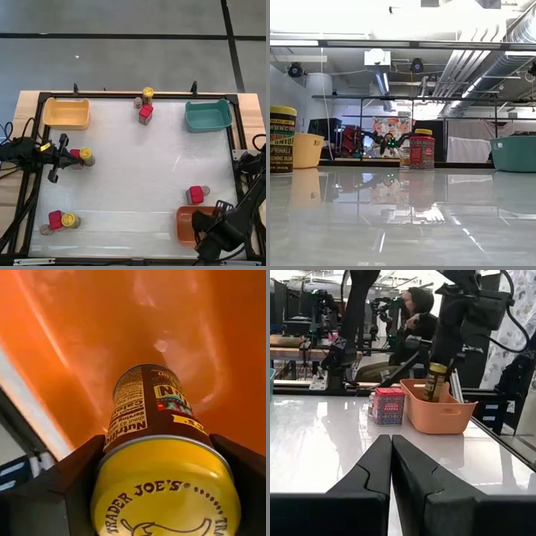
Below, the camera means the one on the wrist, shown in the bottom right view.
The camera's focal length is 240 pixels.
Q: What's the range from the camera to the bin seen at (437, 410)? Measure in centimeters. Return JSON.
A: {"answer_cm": 52.5}
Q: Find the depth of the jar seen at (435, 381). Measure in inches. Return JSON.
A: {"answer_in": 23.3}
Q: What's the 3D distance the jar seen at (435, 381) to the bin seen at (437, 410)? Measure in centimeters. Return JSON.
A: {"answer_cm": 9.6}
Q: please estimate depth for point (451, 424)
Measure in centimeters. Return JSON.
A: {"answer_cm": 55.1}
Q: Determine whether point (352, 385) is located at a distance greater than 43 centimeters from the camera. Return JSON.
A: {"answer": true}
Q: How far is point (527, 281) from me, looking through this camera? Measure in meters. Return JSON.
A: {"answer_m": 1.636}
